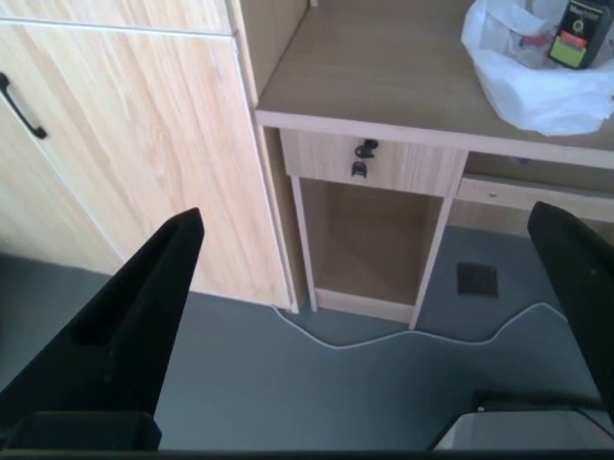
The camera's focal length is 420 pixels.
- Distance, the surface at (521, 350) to the surface at (543, 331)? Roughly is fine.
- about 9 centimetres
- What's the camera depth reading for the surface at (164, 153)? Roughly is fine.
- about 79 centimetres
- Can you tell if the surface at (521, 86) is closer to the camera than the surface at (521, 350)?
- yes
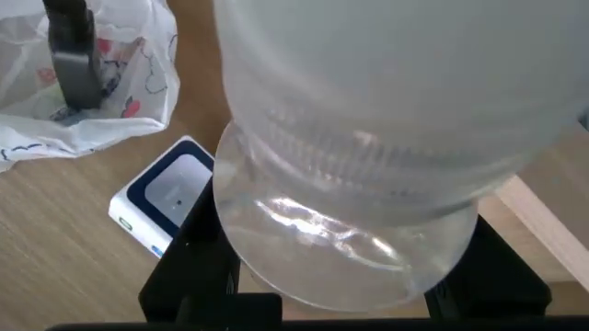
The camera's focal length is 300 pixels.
- Distance, the surface at (527, 238) to the surface at (544, 167)? Roughly is fine.
- about 23 centimetres
- What's the camera depth reading for the surface at (17, 203)? Roughly is fine.
- about 31 centimetres
- Can you tell if the surface at (527, 238) is closer to the camera than the surface at (171, 198)?
- no
